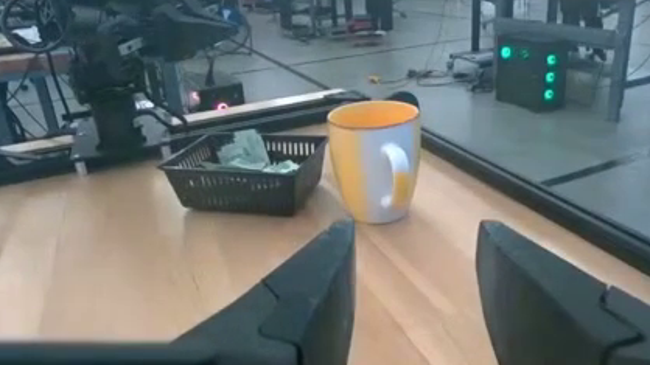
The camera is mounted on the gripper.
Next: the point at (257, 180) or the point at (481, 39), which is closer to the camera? the point at (257, 180)
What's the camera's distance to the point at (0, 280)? about 18.2 inches
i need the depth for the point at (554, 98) about 137.4 inches
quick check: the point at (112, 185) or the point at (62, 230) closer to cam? the point at (62, 230)
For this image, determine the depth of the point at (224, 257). about 18.1 inches
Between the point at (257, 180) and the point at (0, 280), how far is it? about 9.3 inches
